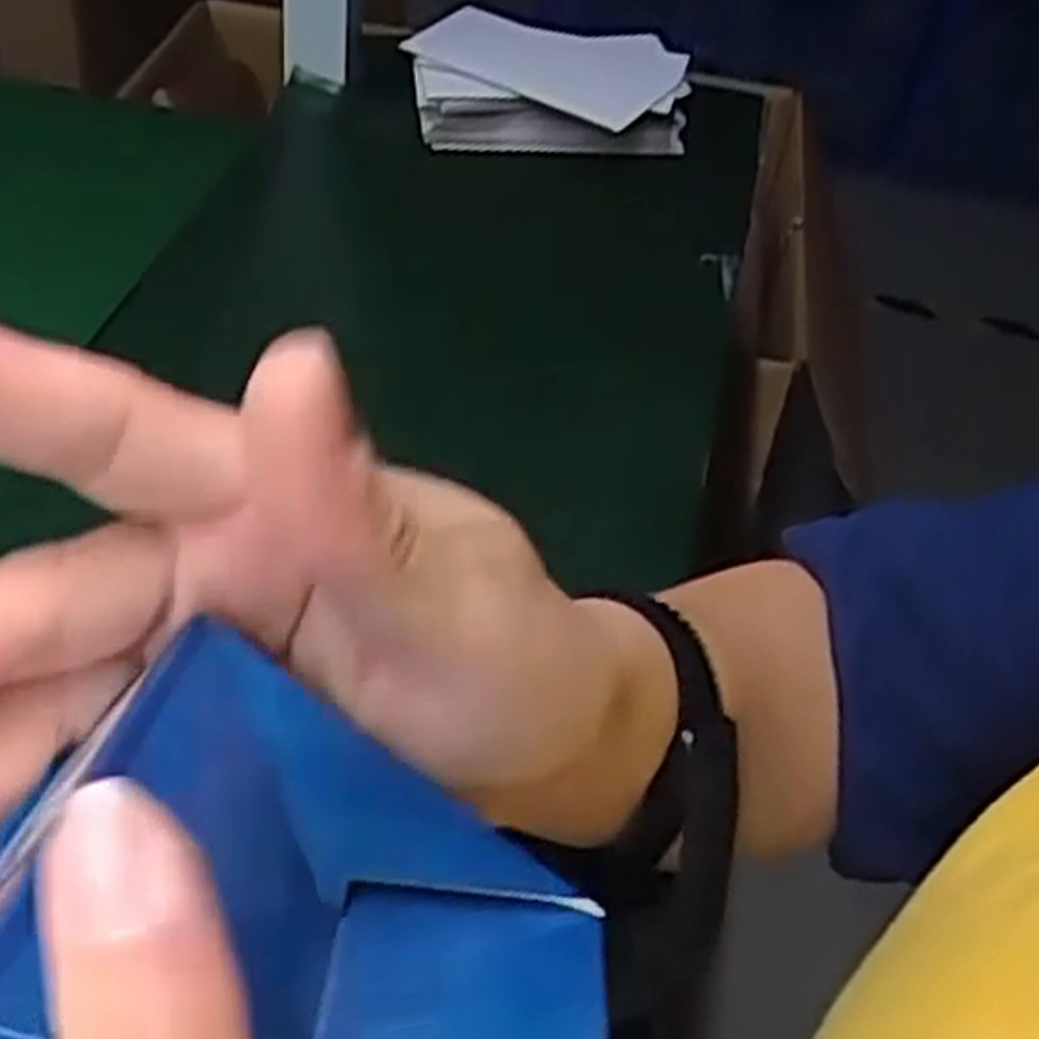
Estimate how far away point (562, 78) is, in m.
0.769
